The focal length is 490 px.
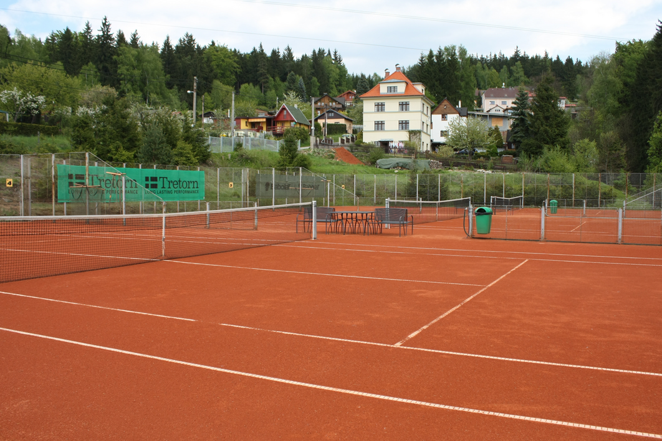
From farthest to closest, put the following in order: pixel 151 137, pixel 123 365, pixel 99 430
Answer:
1. pixel 151 137
2. pixel 123 365
3. pixel 99 430

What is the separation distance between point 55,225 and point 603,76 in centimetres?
6697

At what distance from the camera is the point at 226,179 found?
28.5 metres

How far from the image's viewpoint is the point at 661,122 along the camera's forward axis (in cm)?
4616

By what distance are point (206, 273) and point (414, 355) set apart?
21.0 feet

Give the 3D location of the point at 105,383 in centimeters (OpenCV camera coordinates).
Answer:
(-217, 157, 479)

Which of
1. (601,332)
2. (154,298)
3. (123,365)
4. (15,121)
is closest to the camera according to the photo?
(123,365)

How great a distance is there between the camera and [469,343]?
235 inches

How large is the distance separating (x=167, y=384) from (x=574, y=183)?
38095 mm

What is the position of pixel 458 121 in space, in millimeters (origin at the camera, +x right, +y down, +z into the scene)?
(17463, -13628, 66207)

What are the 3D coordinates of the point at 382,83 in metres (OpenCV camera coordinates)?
(7.02, -18.75, 66.09)

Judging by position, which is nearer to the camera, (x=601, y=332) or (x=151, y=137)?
(x=601, y=332)

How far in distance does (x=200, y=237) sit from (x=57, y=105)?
135 feet

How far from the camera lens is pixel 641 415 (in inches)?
160

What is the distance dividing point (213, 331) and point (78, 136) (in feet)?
99.9

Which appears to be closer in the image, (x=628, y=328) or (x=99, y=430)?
(x=99, y=430)

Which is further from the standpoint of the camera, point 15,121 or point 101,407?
point 15,121

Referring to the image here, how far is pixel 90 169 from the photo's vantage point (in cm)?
2211

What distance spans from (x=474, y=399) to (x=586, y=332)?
290 centimetres

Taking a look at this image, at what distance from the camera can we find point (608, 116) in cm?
5975

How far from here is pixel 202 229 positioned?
67.8 ft

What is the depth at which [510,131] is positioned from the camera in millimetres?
76161

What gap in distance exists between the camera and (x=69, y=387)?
4.70 meters
